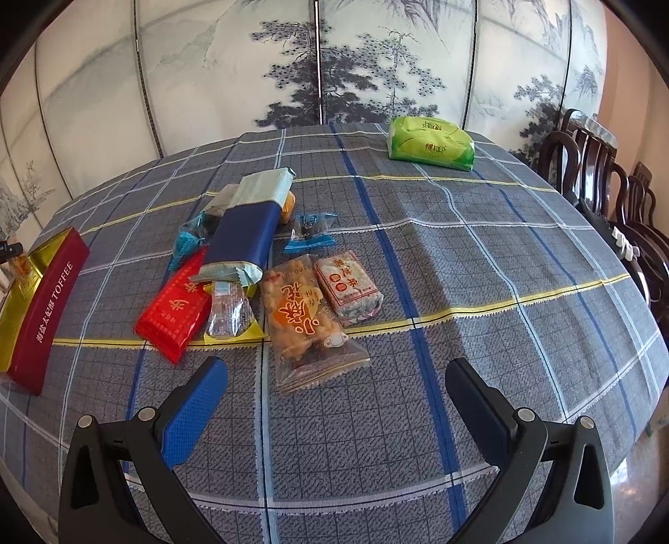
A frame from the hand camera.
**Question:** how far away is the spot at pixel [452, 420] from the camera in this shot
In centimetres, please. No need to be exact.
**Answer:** About 13 cm.

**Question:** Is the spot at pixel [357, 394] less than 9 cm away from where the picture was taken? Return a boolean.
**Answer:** False

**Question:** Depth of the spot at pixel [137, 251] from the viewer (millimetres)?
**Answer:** About 238 mm.

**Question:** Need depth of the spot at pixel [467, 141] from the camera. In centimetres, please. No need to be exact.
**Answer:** About 32 cm.

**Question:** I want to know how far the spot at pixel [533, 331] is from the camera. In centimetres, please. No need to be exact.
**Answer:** About 16 cm.

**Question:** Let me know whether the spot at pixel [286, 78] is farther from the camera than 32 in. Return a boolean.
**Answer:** False

